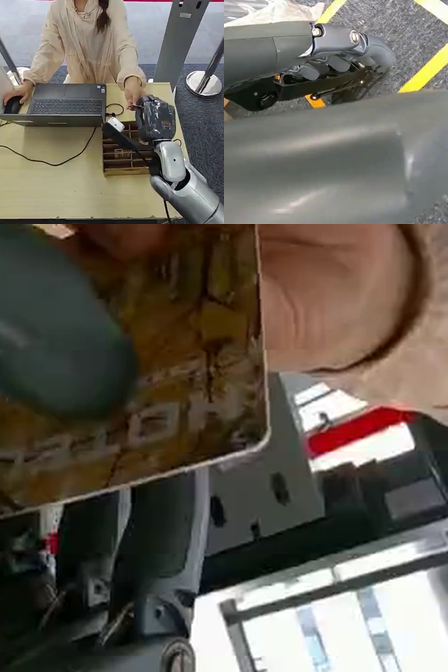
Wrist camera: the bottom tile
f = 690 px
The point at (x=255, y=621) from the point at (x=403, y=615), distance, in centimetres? 73.5 centimetres
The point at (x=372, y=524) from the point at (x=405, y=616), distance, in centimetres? 261.1 centimetres
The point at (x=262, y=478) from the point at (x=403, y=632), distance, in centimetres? 263.6 centimetres
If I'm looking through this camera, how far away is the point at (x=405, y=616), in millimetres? 3407 millimetres
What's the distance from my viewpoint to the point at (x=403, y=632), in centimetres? 339.5 centimetres
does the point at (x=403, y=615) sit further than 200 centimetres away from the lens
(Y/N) Y
